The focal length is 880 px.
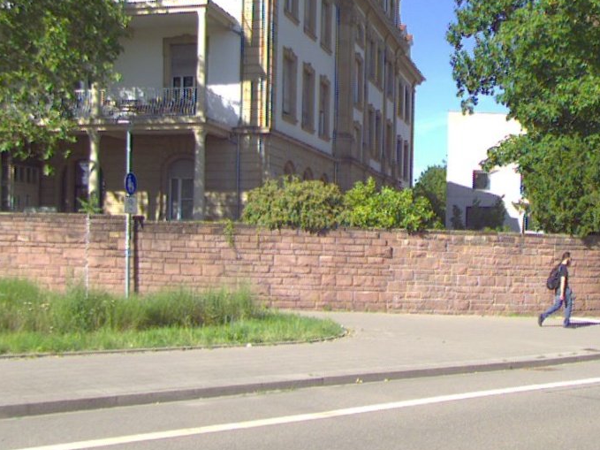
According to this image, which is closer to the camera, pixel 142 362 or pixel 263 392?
pixel 263 392

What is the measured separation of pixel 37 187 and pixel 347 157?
16.1 meters

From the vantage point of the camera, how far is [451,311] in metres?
23.9

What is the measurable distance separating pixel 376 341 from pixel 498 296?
9.88 m

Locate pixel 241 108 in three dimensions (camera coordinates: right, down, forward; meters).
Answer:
(-2.31, -4.54, 35.87)

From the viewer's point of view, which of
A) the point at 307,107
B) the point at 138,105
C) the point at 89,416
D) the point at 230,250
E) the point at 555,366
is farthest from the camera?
the point at 307,107

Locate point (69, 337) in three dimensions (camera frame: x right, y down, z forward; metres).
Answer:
(-3.41, 1.60, 13.07)

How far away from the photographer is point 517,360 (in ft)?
46.4

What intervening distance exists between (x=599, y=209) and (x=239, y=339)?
14.0 m

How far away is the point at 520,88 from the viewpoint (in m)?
27.4

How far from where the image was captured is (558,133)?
27204mm

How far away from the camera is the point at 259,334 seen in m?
14.8

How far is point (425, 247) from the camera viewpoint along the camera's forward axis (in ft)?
78.2

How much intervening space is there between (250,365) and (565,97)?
17.3 m

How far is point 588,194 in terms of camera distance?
977 inches

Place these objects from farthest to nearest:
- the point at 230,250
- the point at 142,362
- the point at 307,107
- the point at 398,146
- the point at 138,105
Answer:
1. the point at 398,146
2. the point at 307,107
3. the point at 138,105
4. the point at 230,250
5. the point at 142,362

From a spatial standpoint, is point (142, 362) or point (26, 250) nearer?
point (142, 362)

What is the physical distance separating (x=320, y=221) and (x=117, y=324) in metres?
9.38

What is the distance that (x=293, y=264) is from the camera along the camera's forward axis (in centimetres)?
2336

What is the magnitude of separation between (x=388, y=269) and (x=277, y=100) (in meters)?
15.2

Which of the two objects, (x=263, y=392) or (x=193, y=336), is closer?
(x=263, y=392)

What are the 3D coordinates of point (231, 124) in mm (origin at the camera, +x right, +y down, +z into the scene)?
(-2738, -3899, 35656)

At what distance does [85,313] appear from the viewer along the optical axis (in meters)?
14.6
